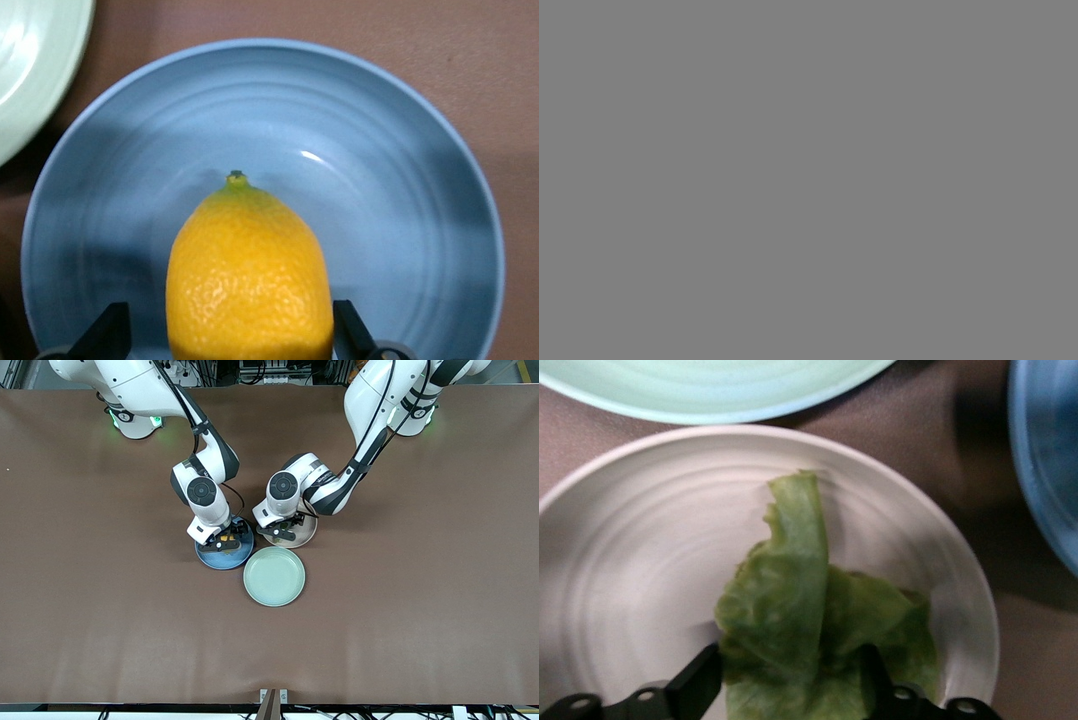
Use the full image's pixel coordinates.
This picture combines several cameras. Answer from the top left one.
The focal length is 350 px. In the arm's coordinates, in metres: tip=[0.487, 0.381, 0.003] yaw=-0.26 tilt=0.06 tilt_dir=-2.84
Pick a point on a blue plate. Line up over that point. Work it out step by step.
Blue plate: pixel (325, 116)
Where the gripper would land: (233, 297)
Error right in the image ≈ 0.041 m
Error up in the image ≈ 0.088 m
Image right, in the arm's axes = (cos(yaw), sin(yaw)) = (cos(-0.26), sin(-0.26)) = (0.966, -0.257)
Image up, in the arm's axes = (-sin(yaw), cos(yaw)) = (0.257, 0.966)
Move = error right · image right + error up · image up = 0.041 · (0.966, -0.257) + 0.088 · (0.257, 0.966) = (0.062, 0.074) m
New position = tip + move = (0.487, 0.381) + (0.062, 0.074) = (0.549, 0.455) m
Length of the move = √(0.062² + 0.074²) = 0.097 m
Lined up before the move (within 0.02 m)? 0.097 ≥ 0.02, so no
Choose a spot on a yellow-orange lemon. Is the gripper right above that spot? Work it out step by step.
Yellow-orange lemon: pixel (248, 276)
Where the gripper would land: (233, 297)
Error right in the image ≈ 0.011 m
Error up in the image ≈ 0.040 m
Image right, in the arm's axes = (cos(yaw), sin(yaw)) = (cos(-0.26), sin(-0.26)) = (0.966, -0.257)
Image up, in the arm's axes = (-sin(yaw), cos(yaw)) = (0.257, 0.966)
Move = error right · image right + error up · image up = 0.011 · (0.966, -0.257) + 0.040 · (0.257, 0.966) = (0.021, 0.036) m
New position = tip + move = (0.487, 0.381) + (0.021, 0.036) = (0.508, 0.417) m
Length of the move = √(0.021² + 0.036²) = 0.042 m
Lined up (within 0.02 m)? 0.042 ≥ 0.02, so no
